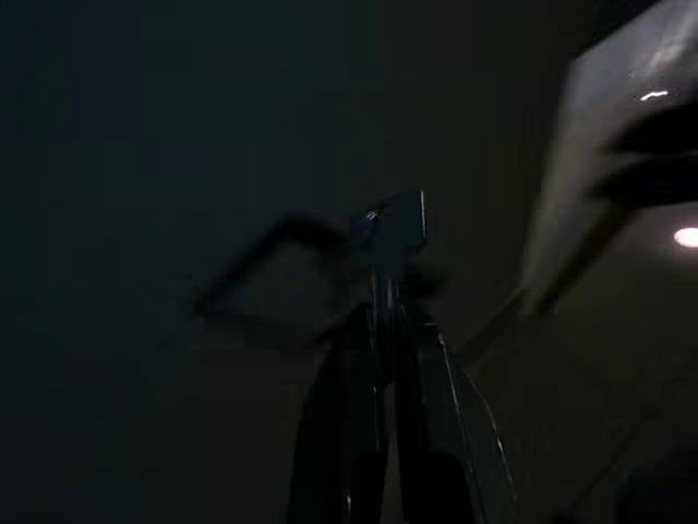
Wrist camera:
Prompt: Between the surface at (501, 290) and the key at (390, 227), how far is it (cm)? Just the number.
Response: 74.2

Prompt: Estimate the distance between the camera and the surface at (501, 290). I need it in cm. Just the number.
Response: 80.9

Prompt: Between the surface at (448, 435) and the surface at (549, 384), what's the distance (cm)? Just the number.
Response: 90.6

Prompt: What's the z-distance of the surface at (478, 433) from the camera (cm)? Just the number.
Response: 7.1

Prompt: Answer this for the image: the key at (390, 227) closer to the camera than the surface at (549, 384)?
Response: Yes

